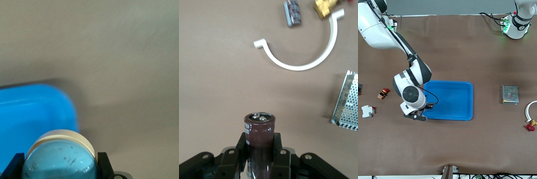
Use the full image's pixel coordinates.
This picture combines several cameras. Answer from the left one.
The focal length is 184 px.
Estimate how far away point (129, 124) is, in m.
0.22
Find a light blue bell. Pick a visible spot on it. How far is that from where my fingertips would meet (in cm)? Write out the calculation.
Where the fingertips would meet: at (60, 160), depth ≈ 16.4 cm
Light blue bell: at (60, 171), depth ≈ 12.2 cm
Ahead = object depth − fingertip depth = 12.2 − 16.4 = -4.2 cm
Right of the fingertips ≈ 0.3 cm
Down from the fingertips ≈ -0.8 cm
Total distance = √(ahead² + right² + down²) = √((-4.2)² + 0.3² + (-0.8)²) = 4.3 cm
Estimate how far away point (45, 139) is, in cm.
14.2
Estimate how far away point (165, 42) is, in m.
0.20
